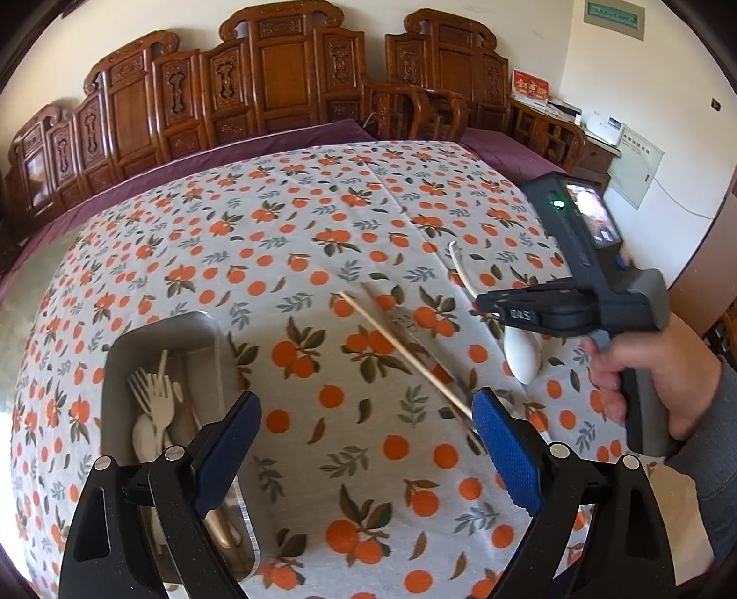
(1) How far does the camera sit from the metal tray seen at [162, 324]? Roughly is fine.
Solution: 0.21m
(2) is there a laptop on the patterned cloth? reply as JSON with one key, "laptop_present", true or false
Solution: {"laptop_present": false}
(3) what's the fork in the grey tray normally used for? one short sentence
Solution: It's used for picking up and eating food.
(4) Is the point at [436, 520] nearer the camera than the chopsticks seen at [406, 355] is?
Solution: yes
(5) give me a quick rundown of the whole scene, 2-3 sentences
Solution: A surface covered with an orange-fruit print cloth holds a grey tray of utensils, with more utensils lying loose beside it. A person's hand on the right holds a black handheld gripper device. Carved wooden furniture with purple cushions lines the far side of the room.
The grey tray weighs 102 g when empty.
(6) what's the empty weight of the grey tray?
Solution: 102 g
